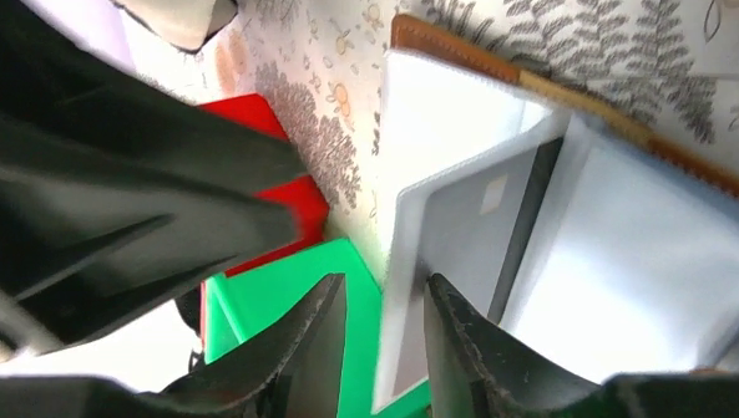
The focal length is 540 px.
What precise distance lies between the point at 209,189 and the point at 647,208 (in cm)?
11.6

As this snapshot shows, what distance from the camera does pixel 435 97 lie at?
0.654ft

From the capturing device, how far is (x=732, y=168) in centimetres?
12.2

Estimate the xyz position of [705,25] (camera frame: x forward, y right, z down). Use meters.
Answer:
(0.118, 0.076, -0.041)

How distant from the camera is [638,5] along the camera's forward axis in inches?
5.11

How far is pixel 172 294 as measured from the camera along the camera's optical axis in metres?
0.164

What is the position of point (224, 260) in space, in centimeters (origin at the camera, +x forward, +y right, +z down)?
(16.4, -4.4, 1.6)

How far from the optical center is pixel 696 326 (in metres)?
0.129

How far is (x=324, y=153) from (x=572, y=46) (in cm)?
17.8

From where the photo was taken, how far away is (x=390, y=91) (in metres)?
0.228

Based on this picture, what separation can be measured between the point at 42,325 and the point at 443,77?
0.485 ft

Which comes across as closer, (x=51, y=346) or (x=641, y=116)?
(x=641, y=116)

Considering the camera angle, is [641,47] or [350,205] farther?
[350,205]

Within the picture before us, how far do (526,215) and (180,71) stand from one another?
0.449 m

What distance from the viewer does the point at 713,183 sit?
126mm

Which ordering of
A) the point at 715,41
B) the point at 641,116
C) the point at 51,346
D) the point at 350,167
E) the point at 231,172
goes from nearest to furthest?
the point at 715,41 → the point at 641,116 → the point at 51,346 → the point at 231,172 → the point at 350,167

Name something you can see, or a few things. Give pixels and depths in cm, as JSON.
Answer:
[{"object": "grey credit card", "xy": [469, 225], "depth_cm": 15.1}]

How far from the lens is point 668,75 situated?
0.129 m
